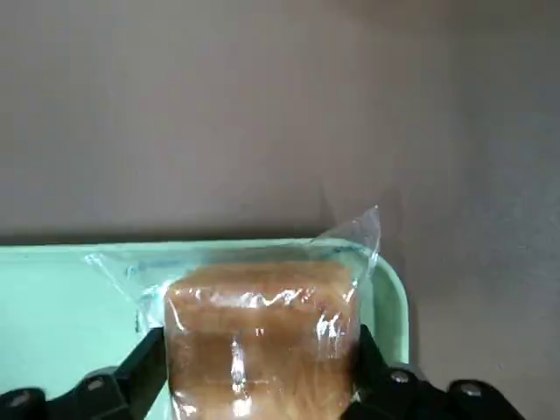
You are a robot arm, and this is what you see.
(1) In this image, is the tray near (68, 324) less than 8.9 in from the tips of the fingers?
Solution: Yep
